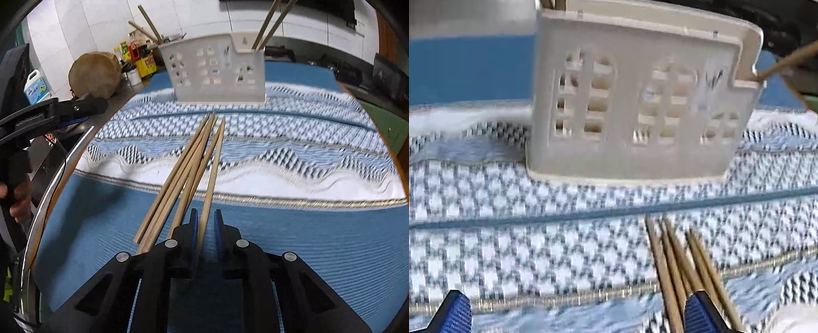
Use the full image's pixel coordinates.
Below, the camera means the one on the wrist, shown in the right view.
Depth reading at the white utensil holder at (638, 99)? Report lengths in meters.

About 0.274m.

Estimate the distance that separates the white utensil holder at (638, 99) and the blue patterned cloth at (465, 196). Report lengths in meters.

That's roughly 0.153m.

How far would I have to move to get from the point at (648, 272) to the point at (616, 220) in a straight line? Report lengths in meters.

Straight line: 0.053m.

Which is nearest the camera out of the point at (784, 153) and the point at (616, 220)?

The point at (616, 220) is in front.

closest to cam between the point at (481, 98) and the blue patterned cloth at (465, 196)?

Should be the blue patterned cloth at (465, 196).

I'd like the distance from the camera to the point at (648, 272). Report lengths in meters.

About 0.266m.

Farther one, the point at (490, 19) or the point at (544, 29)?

The point at (490, 19) is the farther one.

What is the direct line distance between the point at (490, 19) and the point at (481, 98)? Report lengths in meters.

Somewhere around 0.332m.

